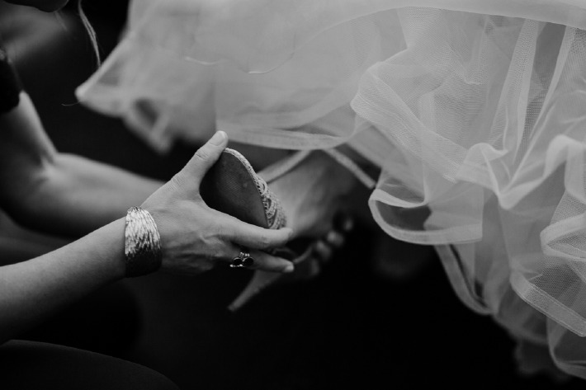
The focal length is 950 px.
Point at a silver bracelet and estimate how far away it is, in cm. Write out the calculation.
Pixel: (141, 243)
Opposite edges: (139, 207), (144, 274)
Apparent span = √((144 - 139)² + (274 - 207)²) = 67 px
Physical span ≈ 5.7 cm
Distance from the camera = focal length × physical span / apparent span = 950 × 5.7 / 67 = 80.8 cm
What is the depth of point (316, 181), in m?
1.026
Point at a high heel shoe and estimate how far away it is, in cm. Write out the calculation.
Pixel: (264, 213)
Opposite edges: (223, 152), (307, 278)
Apparent span = √((307 - 223)² + (278 - 152)²) = 151 px
Physical span ≈ 13.8 cm
Distance from the camera = focal length × physical span / apparent span = 950 × 13.8 / 151 = 86.8 cm
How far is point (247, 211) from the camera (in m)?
0.864
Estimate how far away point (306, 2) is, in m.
0.825
